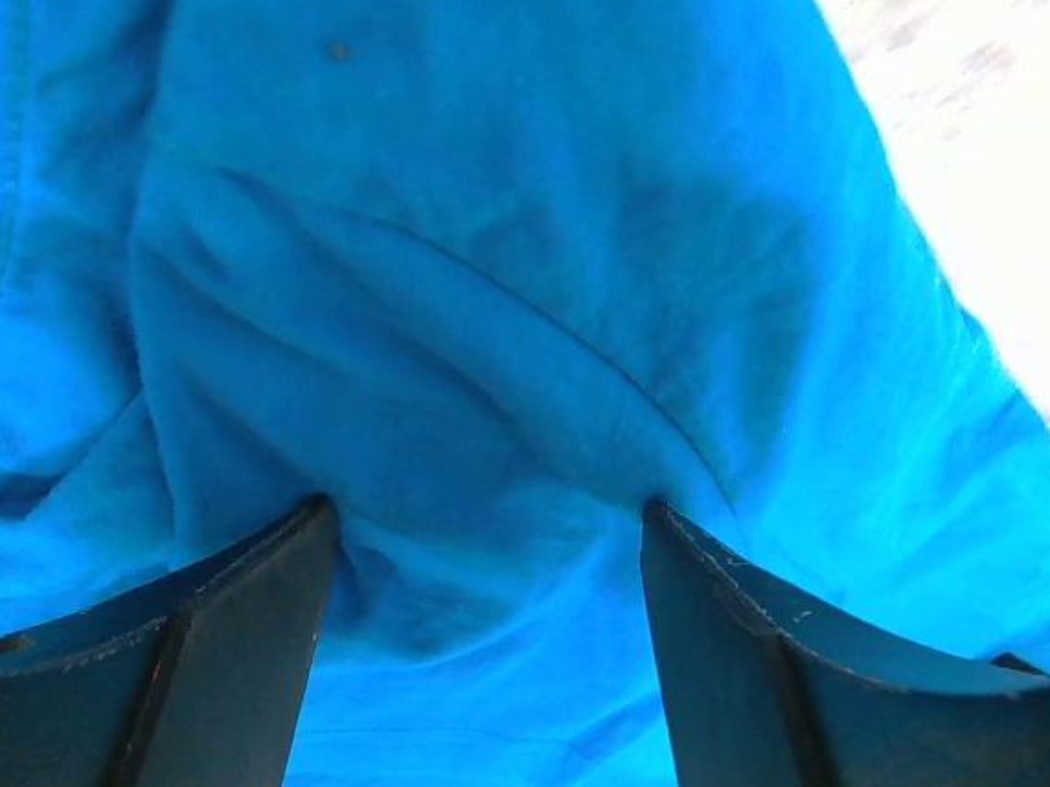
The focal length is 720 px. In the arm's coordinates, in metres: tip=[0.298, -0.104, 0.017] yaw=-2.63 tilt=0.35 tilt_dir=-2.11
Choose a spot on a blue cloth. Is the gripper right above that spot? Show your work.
Blue cloth: at (497, 263)
Where the gripper would land: (483, 514)
Gap right in the picture ≈ 0.006 m
Gap up in the picture ≈ 0.050 m
Picture right, in the arm's axes = (cos(yaw), sin(yaw)) = (cos(-2.63), sin(-2.63)) = (-0.872, -0.490)
Picture up, in the arm's axes = (-sin(yaw), cos(yaw)) = (0.490, -0.872)
Move = gap right * picture right + gap up * picture up = 0.006 * (-0.872, -0.490) + 0.050 * (0.490, -0.872) = (0.019, -0.047) m
Goal = tip + move = (0.298, -0.104) + (0.019, -0.047) = (0.317, -0.151) m
Distance to move = sqrt(0.019^2 + (-0.047)^2) = 0.051 m
Lined up (within 0.02 m)? 0.051 >= 0.02, so no
